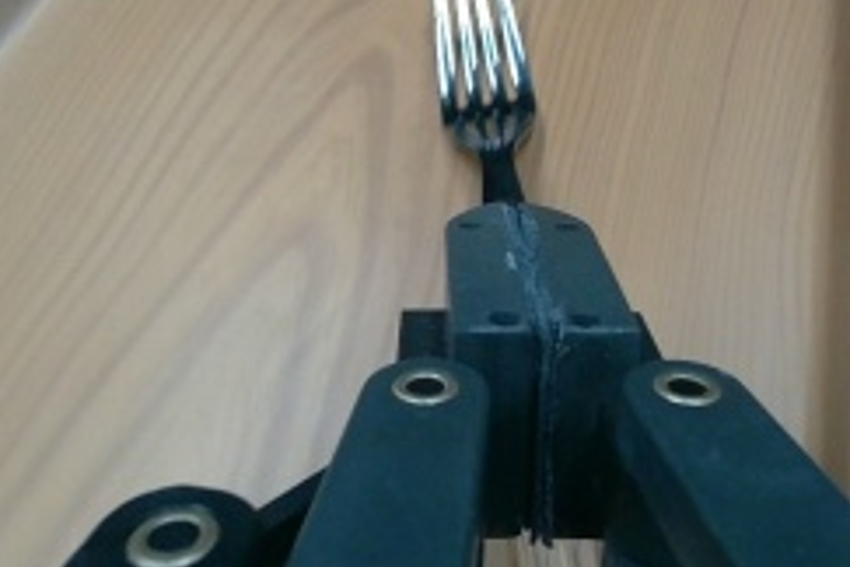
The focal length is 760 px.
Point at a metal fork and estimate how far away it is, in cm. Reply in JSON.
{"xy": [484, 103], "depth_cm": 19.0}
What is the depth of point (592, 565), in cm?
12.5
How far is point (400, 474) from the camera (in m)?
0.07
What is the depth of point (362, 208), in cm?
18.5
